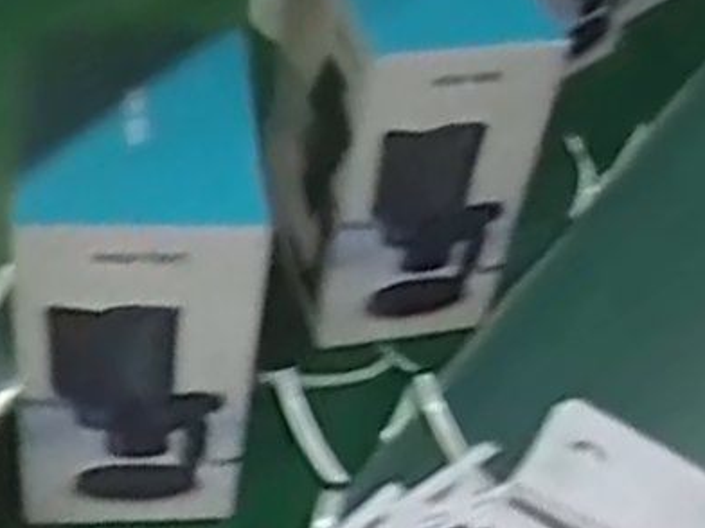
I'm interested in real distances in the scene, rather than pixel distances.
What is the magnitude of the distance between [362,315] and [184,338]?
22.3 centimetres

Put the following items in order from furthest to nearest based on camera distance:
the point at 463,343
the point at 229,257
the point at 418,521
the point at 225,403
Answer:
1. the point at 463,343
2. the point at 418,521
3. the point at 225,403
4. the point at 229,257

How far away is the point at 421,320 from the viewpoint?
35.11 inches

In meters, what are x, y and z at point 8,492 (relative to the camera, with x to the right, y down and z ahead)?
(-0.187, 0.125, 0.740)

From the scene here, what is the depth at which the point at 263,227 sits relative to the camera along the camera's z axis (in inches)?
24.29

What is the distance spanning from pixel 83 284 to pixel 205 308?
5.8cm

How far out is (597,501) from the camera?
79.4 centimetres

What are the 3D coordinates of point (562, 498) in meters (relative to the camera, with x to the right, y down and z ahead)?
(0.120, 0.134, 0.795)

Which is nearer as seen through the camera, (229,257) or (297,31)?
(229,257)

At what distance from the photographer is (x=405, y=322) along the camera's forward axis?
0.89m

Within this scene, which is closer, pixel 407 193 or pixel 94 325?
pixel 94 325

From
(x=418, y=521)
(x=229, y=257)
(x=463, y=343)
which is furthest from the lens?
(x=463, y=343)

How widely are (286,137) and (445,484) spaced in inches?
9.28

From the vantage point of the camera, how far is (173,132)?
636mm

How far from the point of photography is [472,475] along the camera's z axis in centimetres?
81.5

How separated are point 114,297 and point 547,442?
307 millimetres

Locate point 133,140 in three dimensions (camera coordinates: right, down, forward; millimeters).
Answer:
(-102, -57, 637)

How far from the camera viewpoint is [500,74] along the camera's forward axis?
75.3 centimetres

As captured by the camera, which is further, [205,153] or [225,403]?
[225,403]

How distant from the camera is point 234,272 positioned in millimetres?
630

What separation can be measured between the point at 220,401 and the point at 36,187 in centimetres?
15.2

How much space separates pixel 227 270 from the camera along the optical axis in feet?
2.06

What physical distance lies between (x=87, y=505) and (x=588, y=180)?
455 mm
